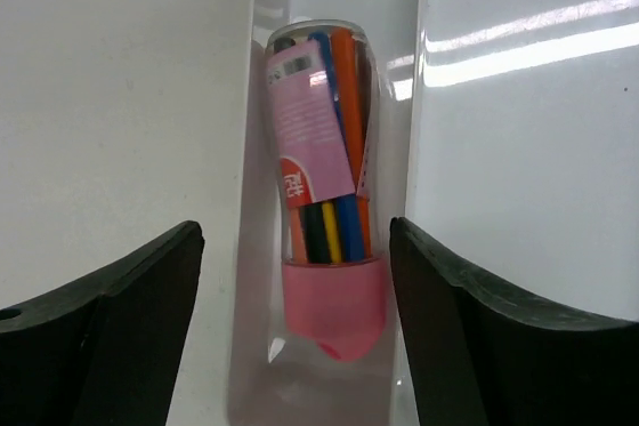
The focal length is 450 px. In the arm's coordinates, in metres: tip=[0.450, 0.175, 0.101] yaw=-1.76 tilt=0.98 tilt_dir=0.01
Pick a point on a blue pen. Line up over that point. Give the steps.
Blue pen: pixel (350, 230)
Where the gripper would land: (319, 224)
Gap right in the image ≈ 0.013 m
Gap up in the image ≈ -0.002 m
Image right, in the arm's axes = (cos(yaw), sin(yaw)) = (cos(-1.76), sin(-1.76)) = (-0.188, -0.982)
Image up, in the arm's axes = (-sin(yaw), cos(yaw)) = (0.982, -0.188)
Move = gap right × image right + gap up × image up = 0.013 × (-0.188, -0.982) + (-0.002) × (0.982, -0.188) = (-0.004, -0.012) m
Goal = tip + move = (0.450, 0.175) + (-0.004, -0.012) = (0.446, 0.163) m
Distance to move = √((-0.004)² + (-0.012)²) = 0.013 m
Lined up already (within 0.02 m)? 0.013 < 0.02, so yes
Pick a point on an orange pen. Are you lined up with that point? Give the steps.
Orange pen: pixel (344, 43)
Where the gripper would land: (319, 224)
Gap right in the image ≈ 0.012 m
Gap up in the image ≈ 0.070 m
Image right, in the arm's axes = (cos(yaw), sin(yaw)) = (cos(-1.76), sin(-1.76)) = (-0.188, -0.982)
Image up, in the arm's axes = (-sin(yaw), cos(yaw)) = (0.982, -0.188)
Move = gap right × image right + gap up × image up = 0.012 × (-0.188, -0.982) + 0.070 × (0.982, -0.188) = (0.066, -0.025) m
Goal = tip + move = (0.450, 0.175) + (0.066, -0.025) = (0.516, 0.150) m
Distance to move = √(0.066² + (-0.025)²) = 0.071 m
Lined up (within 0.02 m)? 0.071 ≥ 0.02, so no
